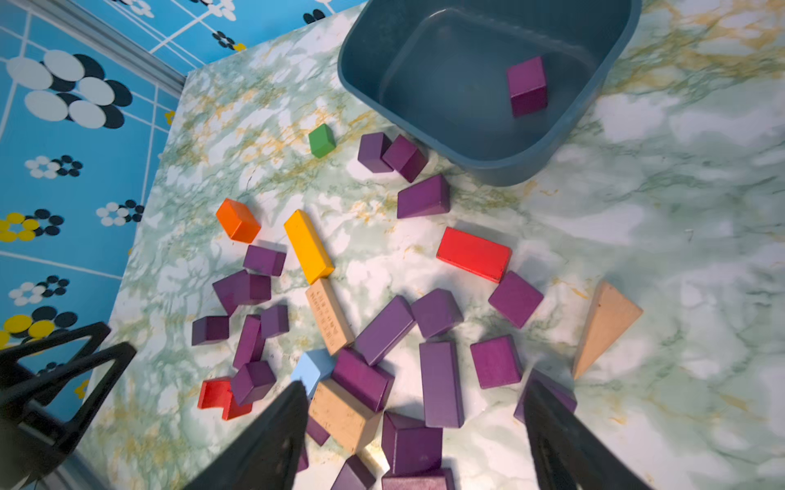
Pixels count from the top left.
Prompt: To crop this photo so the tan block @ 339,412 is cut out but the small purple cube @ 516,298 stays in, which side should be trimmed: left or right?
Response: Left

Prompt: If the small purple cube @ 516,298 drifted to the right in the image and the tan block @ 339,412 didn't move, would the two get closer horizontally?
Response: No

